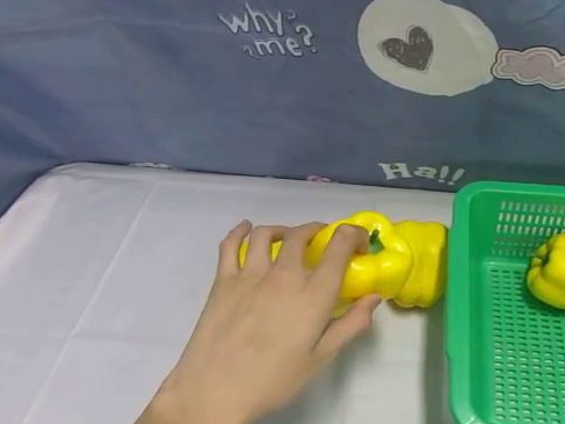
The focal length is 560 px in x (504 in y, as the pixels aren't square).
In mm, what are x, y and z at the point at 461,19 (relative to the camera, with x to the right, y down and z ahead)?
(140, -169, 410)

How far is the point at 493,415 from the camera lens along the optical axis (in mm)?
482

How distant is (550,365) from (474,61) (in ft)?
1.057

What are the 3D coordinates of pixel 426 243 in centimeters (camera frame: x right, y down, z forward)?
(14.0, 3.6, 53.3)

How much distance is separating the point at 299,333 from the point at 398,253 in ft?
0.369

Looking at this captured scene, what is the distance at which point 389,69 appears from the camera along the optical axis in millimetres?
495

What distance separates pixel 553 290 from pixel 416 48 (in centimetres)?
28.8

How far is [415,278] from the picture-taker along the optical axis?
0.524 metres

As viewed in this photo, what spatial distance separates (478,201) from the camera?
0.514m

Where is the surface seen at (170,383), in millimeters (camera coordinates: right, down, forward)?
(-59, 105, 341)

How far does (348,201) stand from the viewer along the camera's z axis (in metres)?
0.689

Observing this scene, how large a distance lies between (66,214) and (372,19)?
43.4cm

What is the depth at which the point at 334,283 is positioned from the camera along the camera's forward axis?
35.9 centimetres

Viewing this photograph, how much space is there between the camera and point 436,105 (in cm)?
52.6

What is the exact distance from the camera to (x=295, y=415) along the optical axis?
518mm

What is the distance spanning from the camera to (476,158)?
1.934 ft
